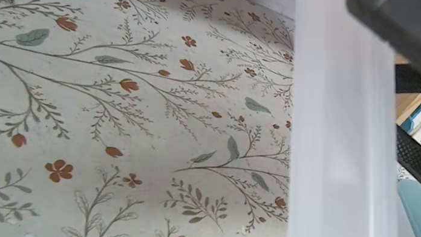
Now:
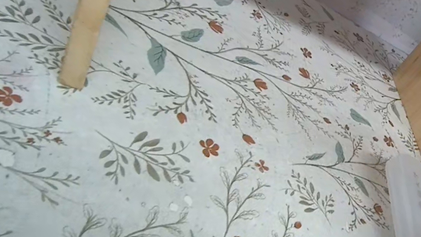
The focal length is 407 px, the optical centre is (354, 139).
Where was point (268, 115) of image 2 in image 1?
[140, 120]
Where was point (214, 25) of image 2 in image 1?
[64, 22]
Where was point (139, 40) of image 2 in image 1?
out of view
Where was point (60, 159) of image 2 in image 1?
out of view
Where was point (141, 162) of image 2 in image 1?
out of view
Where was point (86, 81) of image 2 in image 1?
out of view
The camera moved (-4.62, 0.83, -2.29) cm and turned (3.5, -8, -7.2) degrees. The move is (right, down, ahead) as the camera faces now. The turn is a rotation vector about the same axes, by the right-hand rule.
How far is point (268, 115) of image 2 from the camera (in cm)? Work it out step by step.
Match in image 1: (140, 120)
Lens distortion: small
With the camera's turn undone = (140, 120) rotated by (-3.5, 8, 7.2) degrees = (211, 124)
Shift in x = 211 − 268 = -57 px
Pixels from centre = 211 − 354 = -143 px
Depth = (focal length × move right − pixels from centre × move ahead) / shift = (407 × (-4.62) − (-143) × (-2.29)) / (-57) = (-1880.34 − 327.47) / (-57) = -2207.81 / (-57) = 38.7 cm
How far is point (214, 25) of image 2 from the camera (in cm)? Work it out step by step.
Match in image 1: (64, 22)
Lens distortion: small, but non-square pixels can throw off triangulation
Depth ≈ 40.6 cm
